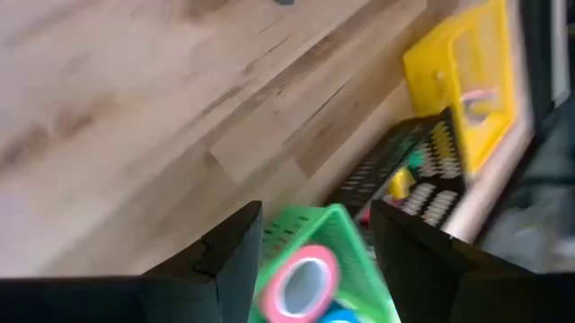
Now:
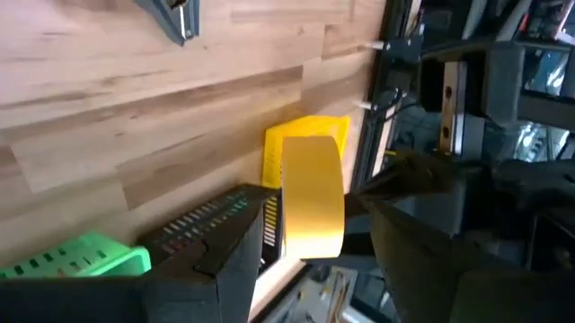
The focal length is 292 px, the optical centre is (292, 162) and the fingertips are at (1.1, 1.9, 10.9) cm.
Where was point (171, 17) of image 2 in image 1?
out of view
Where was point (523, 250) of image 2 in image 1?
out of view
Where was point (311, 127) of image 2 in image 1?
[453, 30]
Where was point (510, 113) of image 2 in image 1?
out of view
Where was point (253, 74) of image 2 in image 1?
[366, 0]
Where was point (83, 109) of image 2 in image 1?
[241, 101]
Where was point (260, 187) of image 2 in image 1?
[419, 118]
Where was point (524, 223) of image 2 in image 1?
out of view
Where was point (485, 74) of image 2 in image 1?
out of view
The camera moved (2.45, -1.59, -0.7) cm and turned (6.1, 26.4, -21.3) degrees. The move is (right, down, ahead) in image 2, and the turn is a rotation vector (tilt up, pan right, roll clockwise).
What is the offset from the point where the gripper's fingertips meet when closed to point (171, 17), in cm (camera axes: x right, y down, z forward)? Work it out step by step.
In image 1: out of view, so can't triangulate
Depth ≈ 19.0 cm
Right of the camera ≈ -8.0 cm
Down from the camera ≈ -9.6 cm
Offset = (right, down, depth) - fingertips = (-8.0, -9.6, 19.0) - (1.1, 1.9, 10.9) = (-9.1, -11.5, 8.1) cm
Is that point where the fingertips would close? no
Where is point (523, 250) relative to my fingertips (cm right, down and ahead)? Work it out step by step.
In image 1: out of view, so can't triangulate
Depth ≈ 13.6 cm
Right of the camera ≈ 10.9 cm
Down from the camera ≈ 4.2 cm
Offset = (right, down, depth) - fingertips = (10.9, 4.2, 13.6) - (1.1, 1.9, 10.9) = (9.8, 2.3, 2.7) cm
Is that point where the fingertips would close? no
